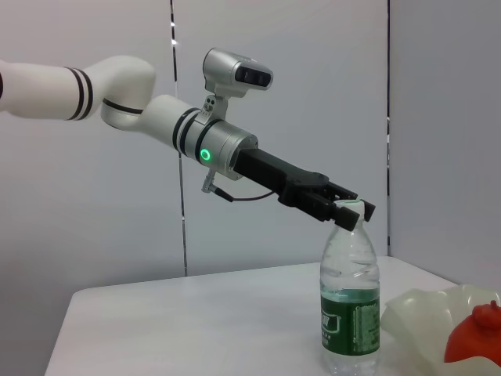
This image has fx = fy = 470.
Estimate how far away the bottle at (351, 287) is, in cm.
46.2
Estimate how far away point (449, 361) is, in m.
0.465
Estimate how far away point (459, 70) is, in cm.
72.5
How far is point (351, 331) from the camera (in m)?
0.465
